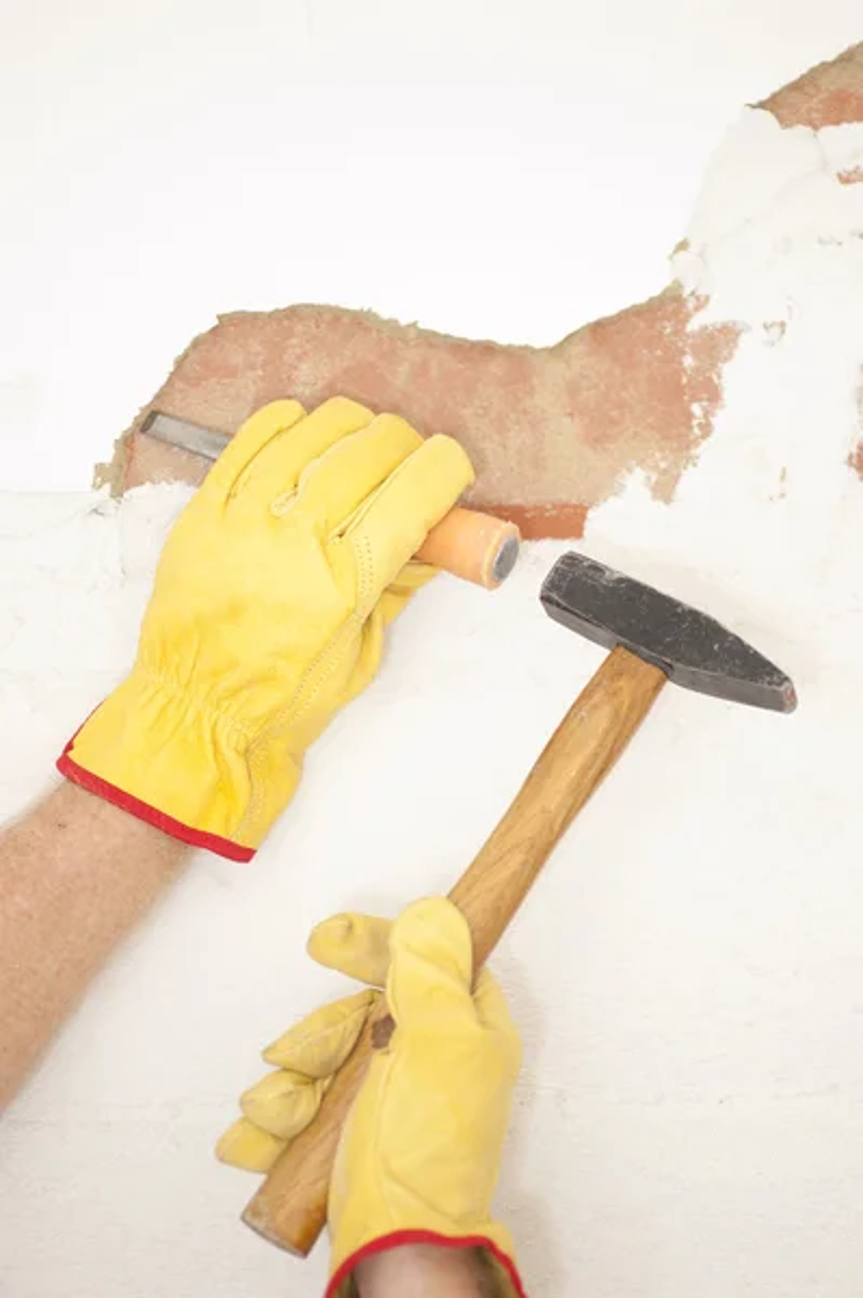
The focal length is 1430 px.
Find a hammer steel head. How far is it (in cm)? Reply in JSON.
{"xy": [662, 634], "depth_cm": 60.0}
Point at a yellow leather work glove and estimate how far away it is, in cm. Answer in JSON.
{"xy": [267, 619], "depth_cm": 61.9}
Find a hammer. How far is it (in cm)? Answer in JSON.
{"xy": [541, 814], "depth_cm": 58.0}
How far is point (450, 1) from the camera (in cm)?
70.3
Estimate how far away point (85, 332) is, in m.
0.72
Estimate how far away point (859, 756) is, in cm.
61.0
